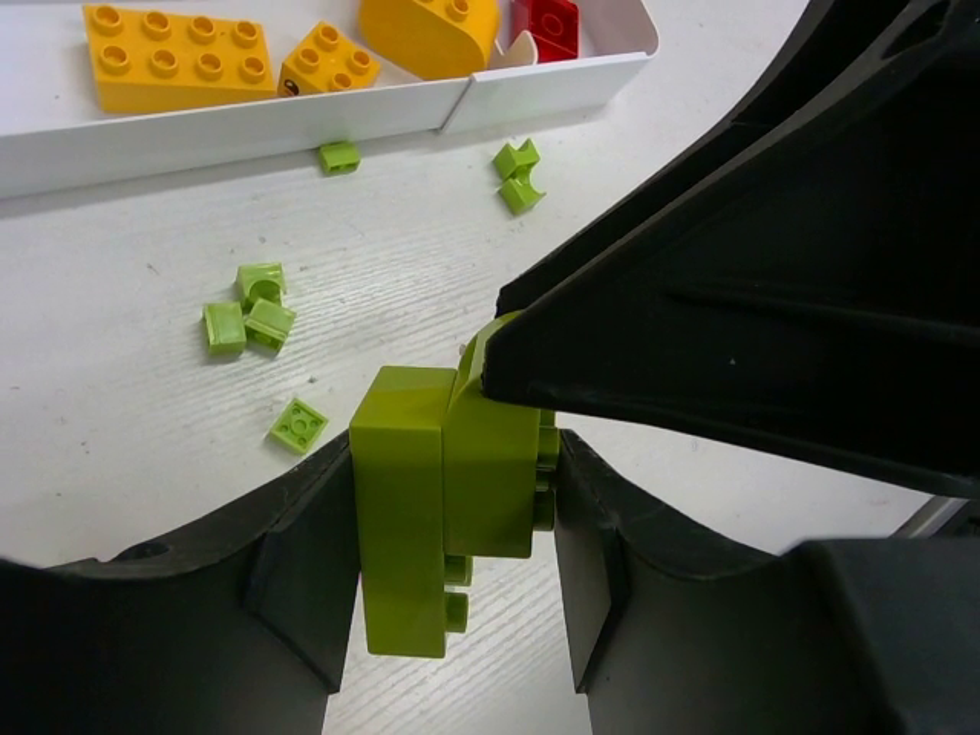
Would the NumPy slice img[:, img.shape[1] // 2:] include the yellow brick at 158,62?
no
A scanner reads this picture one horizontal line at a time, beginning with the bottom line. Which of the green brick at 222,317 or the yellow brick at 158,62 does it reach first?
the green brick
Tearing strips off a print of this image starting at its top, which of the green brick at 222,317 or the yellow brick at 158,62 is torn away first?
the yellow brick
